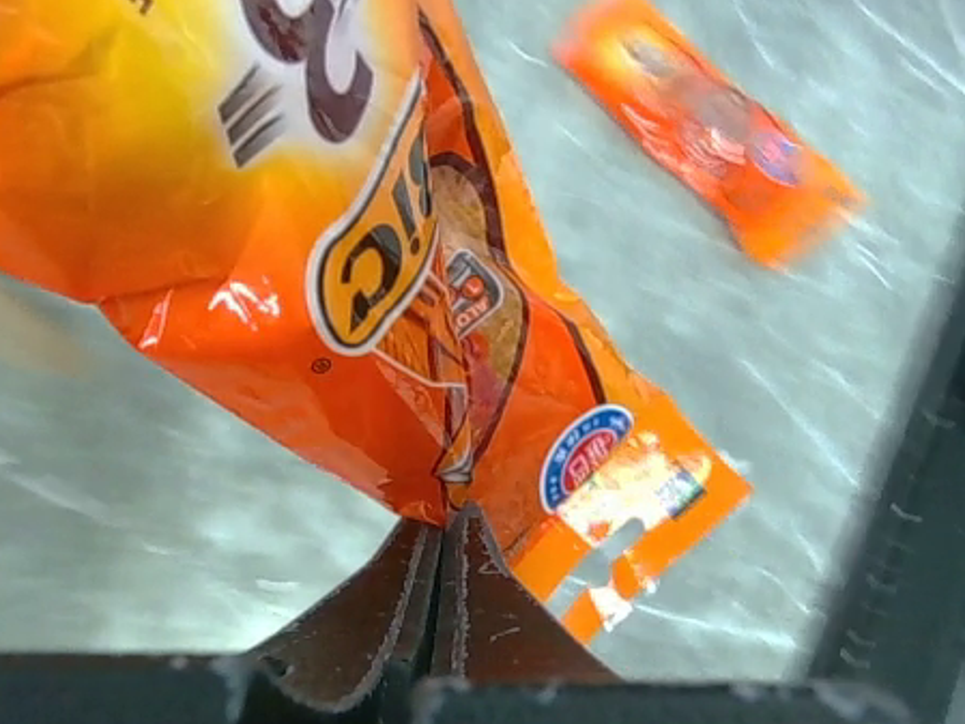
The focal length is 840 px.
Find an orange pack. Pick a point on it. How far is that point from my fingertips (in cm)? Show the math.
Where the fingertips would meet: at (451, 518), depth ≈ 14.9 cm
Orange pack: at (776, 192), depth ≈ 48.3 cm
Forward = object depth - fingertip depth = 48.3 - 14.9 = 33.4 cm
Right of the fingertips ≈ 17.4 cm
Down from the fingertips ≈ -14.8 cm
Straight-line distance = sqrt(forward^2 + right^2 + down^2) = sqrt(33.4^2 + 17.4^2 + (-14.8)^2) = 40.5 cm
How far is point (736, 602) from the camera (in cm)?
43.6
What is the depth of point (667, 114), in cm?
48.9
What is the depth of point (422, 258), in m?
0.105
